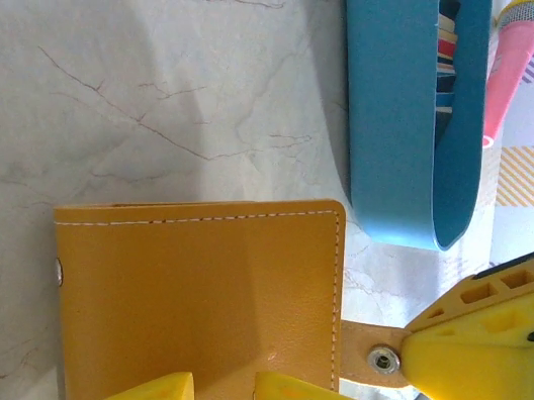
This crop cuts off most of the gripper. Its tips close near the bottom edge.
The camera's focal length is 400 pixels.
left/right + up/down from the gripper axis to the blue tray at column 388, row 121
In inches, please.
3.1 inches to the right; 1.7 inches up
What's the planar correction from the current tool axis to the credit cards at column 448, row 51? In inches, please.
5.2 inches to the right; 2.9 inches up
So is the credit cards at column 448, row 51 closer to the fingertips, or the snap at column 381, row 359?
the snap
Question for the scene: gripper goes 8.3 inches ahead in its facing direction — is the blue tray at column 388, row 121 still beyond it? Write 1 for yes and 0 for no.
0
